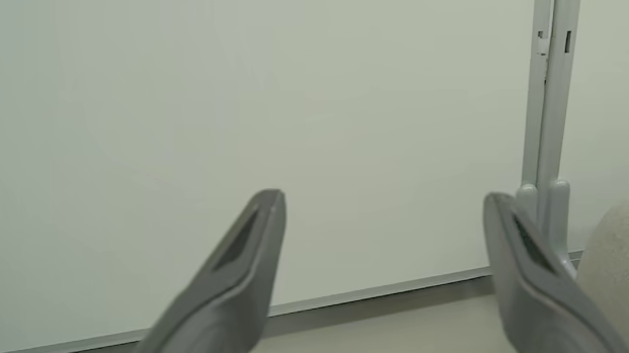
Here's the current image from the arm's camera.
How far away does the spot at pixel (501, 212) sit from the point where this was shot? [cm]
9 cm or so.
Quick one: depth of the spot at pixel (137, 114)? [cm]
I'd say 71 cm.
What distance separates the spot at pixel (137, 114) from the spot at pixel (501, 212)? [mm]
The distance is about 680 mm.
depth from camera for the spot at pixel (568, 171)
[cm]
Around 85 cm.
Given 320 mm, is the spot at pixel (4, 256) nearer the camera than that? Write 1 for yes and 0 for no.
0
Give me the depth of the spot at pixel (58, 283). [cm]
Estimated at 78 cm.
